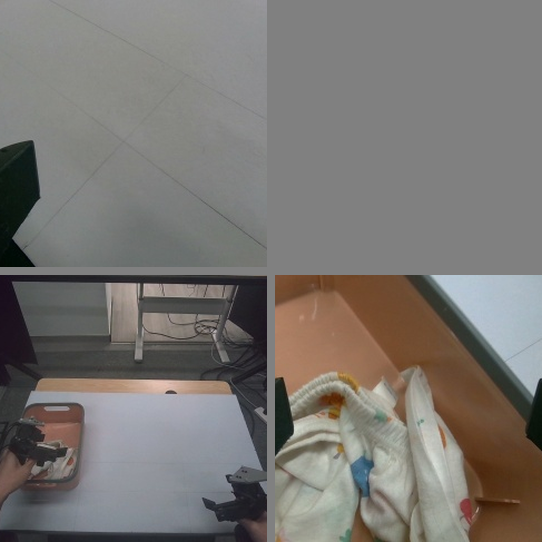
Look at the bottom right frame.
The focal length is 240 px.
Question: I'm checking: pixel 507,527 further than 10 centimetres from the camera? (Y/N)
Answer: Y

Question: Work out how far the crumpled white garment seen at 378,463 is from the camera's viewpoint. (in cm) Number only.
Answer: 15.4

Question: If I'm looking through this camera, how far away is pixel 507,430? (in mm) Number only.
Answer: 148

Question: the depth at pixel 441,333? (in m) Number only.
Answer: 0.150

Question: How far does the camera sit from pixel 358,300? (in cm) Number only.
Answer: 20.7

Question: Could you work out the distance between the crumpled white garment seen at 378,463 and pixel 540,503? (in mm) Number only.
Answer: 97

